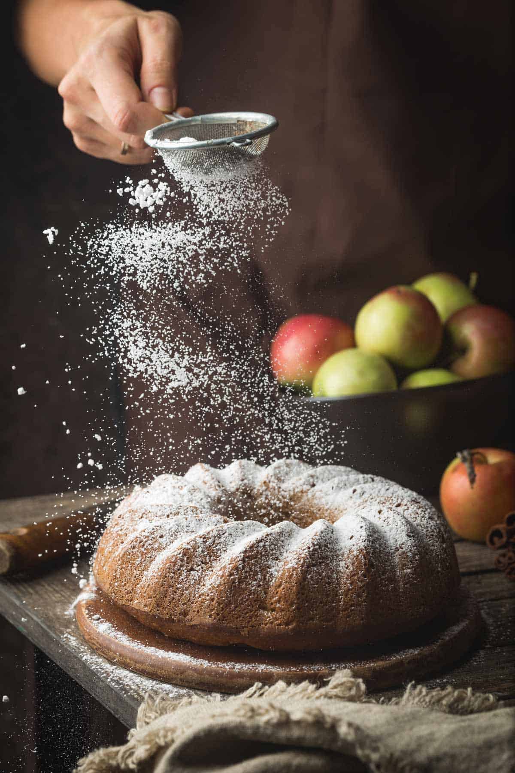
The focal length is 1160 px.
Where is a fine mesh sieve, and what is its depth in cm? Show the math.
Position in the image: (211, 142)
Edges: (151, 147), (276, 127)
Apparent size = √((276 - 151)² + (147 - 127)²) = 127 px
Real size ≈ 9.1 cm
Distance = focal length · real size / apparent size = 1160 · 9.1 / 127 = 83.1 cm
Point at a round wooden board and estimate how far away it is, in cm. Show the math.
Position in the image: (264, 663)
Edges: (85, 638), (465, 651)
Apparent size = √((465 - 85)² + (651 - 638)²) = 380 px
Real size ≈ 23.1 cm
Distance = focal length · real size / apparent size = 1160 · 23.1 / 380 = 70.5 cm
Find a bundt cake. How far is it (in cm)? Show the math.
Position in the image: (279, 555)
Edges: (96, 552), (455, 561)
Apparent size = √((455 - 96)² + (561 - 552)²) = 359 px
Real size ≈ 22.4 cm
Distance = focal length · real size / apparent size = 1160 · 22.4 / 359 = 72.4 cm
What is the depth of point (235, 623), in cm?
70.0
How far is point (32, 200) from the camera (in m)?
0.89
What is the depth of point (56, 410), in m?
0.90
